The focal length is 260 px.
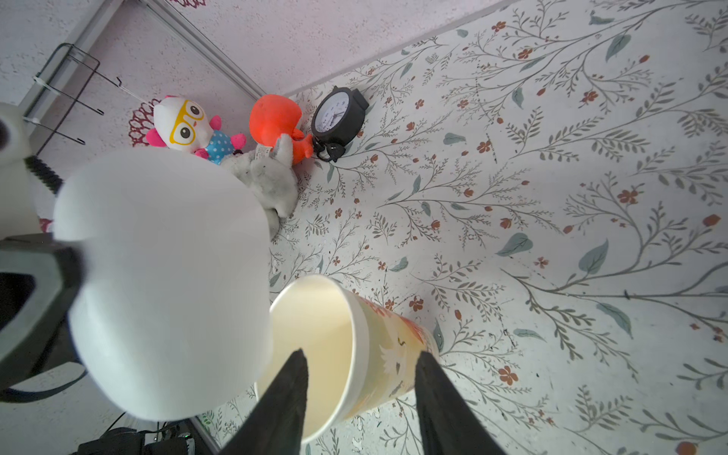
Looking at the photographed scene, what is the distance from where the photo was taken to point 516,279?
25.4cm

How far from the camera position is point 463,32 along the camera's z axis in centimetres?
41.4

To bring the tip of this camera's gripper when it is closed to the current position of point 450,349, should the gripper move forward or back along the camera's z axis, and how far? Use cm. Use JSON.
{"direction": "forward", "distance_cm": 17.0}

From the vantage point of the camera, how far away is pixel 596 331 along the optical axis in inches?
8.21

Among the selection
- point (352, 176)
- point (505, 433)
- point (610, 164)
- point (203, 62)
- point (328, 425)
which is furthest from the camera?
point (203, 62)

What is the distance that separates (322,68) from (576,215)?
628 mm

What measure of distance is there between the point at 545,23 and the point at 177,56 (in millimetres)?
791

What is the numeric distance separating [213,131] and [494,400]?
2.461 feet

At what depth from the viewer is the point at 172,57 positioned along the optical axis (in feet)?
2.096

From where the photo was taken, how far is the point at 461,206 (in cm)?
31.5

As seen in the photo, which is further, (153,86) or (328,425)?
(153,86)

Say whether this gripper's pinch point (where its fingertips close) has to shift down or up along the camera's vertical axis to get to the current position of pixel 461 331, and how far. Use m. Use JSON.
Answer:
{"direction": "down", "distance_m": 0.055}

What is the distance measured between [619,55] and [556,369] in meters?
0.310

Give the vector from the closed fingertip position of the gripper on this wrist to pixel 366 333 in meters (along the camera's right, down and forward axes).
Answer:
(0.003, 0.012, 0.059)

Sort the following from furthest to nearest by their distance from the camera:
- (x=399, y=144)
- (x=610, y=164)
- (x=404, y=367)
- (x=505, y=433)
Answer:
1. (x=399, y=144)
2. (x=610, y=164)
3. (x=505, y=433)
4. (x=404, y=367)

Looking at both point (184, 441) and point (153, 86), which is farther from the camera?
point (153, 86)

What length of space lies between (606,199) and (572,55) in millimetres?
178

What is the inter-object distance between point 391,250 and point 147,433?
48.5 centimetres

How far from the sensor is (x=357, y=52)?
58.4 cm

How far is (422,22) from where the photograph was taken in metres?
0.490

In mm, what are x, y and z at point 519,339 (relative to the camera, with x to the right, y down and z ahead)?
(147, 101, 236)

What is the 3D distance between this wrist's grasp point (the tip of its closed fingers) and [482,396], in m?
0.206

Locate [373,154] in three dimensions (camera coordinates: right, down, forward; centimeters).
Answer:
(2.1, -10.9, 43.7)

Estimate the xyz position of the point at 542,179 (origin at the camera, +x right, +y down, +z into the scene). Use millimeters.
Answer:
(195, -43, 272)

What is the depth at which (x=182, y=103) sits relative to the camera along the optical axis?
1.926 ft

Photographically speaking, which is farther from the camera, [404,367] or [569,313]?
[569,313]

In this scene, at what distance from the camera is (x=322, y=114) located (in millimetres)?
510
